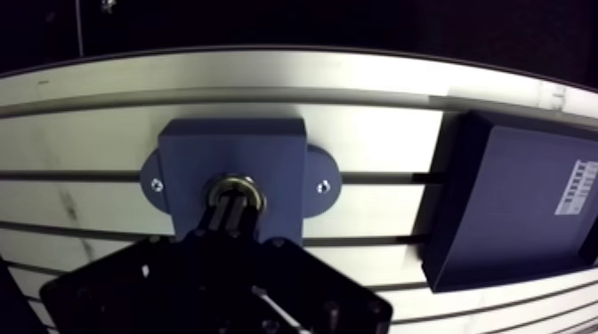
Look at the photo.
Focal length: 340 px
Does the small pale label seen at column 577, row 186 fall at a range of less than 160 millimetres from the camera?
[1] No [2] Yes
[1]

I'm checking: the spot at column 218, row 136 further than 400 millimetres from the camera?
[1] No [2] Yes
[1]

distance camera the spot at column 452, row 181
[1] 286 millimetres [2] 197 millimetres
[2]

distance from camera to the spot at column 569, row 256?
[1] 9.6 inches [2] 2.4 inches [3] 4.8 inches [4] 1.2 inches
[1]

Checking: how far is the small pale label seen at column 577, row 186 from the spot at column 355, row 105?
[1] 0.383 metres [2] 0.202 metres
[2]

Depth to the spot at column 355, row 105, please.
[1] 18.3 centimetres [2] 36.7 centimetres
[1]

